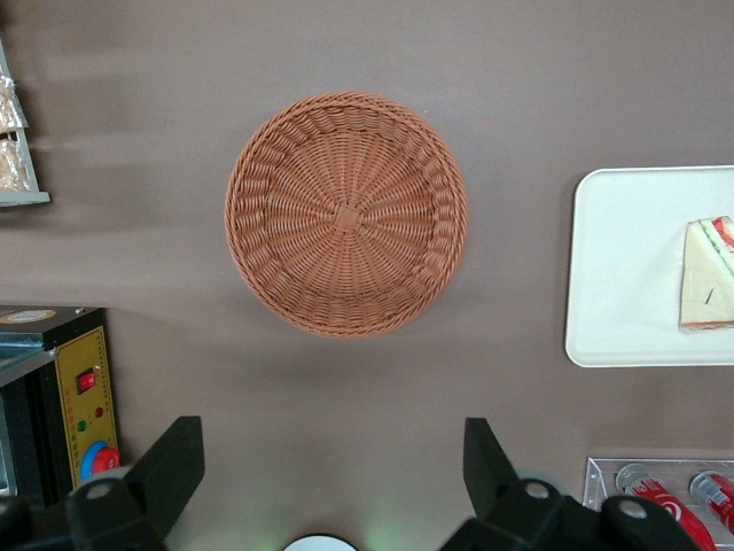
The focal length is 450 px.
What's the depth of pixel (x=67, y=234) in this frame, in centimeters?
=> Roughly 60.6cm.
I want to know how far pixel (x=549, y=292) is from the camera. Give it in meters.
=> Estimated at 0.599m.
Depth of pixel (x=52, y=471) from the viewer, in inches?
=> I'd say 20.9in.
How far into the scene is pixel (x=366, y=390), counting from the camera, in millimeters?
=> Estimated at 639mm.
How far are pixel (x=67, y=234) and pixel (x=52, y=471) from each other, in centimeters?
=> roughly 30.3cm
